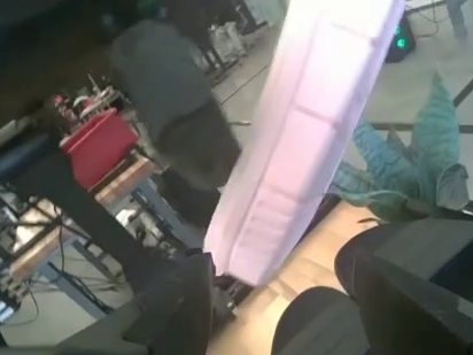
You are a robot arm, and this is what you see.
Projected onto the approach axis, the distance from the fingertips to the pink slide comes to 0.023 meters.
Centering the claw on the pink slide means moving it 0.013 meters to the right and 0.065 meters up.
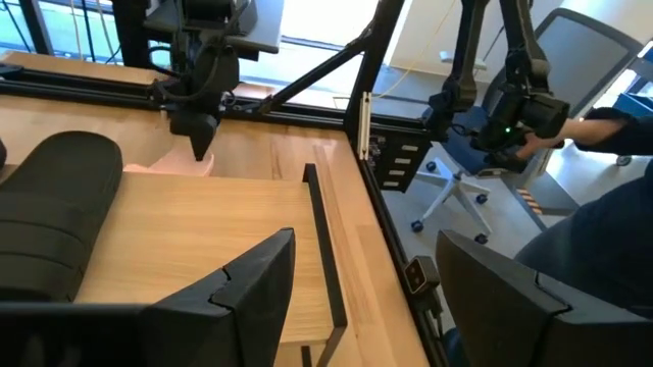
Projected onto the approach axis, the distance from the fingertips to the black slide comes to 0.157 meters.
